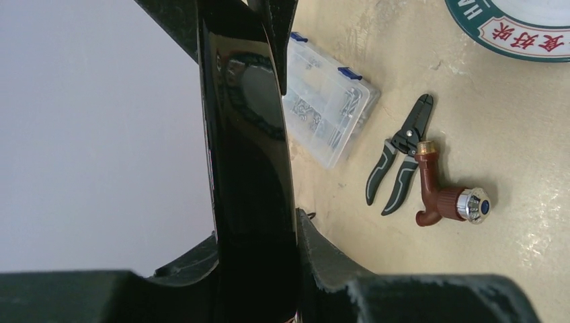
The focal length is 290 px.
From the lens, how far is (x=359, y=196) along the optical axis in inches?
17.83

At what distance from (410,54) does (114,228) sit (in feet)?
2.13

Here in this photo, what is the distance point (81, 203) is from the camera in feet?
1.85

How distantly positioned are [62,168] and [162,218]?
0.755 feet

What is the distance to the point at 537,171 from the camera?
276 mm

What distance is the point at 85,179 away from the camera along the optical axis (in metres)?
0.56

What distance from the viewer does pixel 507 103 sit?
0.927 ft

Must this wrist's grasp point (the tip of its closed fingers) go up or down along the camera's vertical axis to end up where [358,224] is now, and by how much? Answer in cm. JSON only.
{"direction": "down", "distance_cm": 7.5}

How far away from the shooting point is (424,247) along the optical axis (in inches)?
15.14

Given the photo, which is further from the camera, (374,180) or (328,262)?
(374,180)

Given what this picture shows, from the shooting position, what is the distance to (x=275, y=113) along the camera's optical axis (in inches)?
3.67

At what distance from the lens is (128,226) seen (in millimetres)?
640

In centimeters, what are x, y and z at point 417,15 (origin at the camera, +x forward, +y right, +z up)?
(33.0, 14.8, 16.8)

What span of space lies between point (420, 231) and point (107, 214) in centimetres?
59.7

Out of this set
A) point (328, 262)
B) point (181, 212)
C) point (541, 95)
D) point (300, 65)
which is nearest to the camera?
point (328, 262)

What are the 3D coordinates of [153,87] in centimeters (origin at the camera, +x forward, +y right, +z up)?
(57.5, -27.0, 15.1)

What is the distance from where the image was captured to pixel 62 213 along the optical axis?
55.0cm

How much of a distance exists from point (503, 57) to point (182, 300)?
0.34 m

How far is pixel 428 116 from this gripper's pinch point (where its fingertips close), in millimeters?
268

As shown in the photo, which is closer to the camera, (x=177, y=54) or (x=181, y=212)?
(x=177, y=54)

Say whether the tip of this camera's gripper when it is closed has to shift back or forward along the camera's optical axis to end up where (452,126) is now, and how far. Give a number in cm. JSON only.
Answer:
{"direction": "forward", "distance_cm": 17.8}

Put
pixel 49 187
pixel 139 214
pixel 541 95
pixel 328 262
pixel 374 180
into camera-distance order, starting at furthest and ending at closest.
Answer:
1. pixel 139 214
2. pixel 49 187
3. pixel 374 180
4. pixel 541 95
5. pixel 328 262

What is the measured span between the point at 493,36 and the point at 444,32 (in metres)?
0.08

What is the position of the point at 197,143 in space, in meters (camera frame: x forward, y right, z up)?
(0.674, -0.213, 0.045)

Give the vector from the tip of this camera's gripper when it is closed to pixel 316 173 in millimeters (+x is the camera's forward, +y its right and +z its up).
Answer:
(372, 57, 6)

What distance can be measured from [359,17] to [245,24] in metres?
0.34

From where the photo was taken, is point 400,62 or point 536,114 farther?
point 400,62
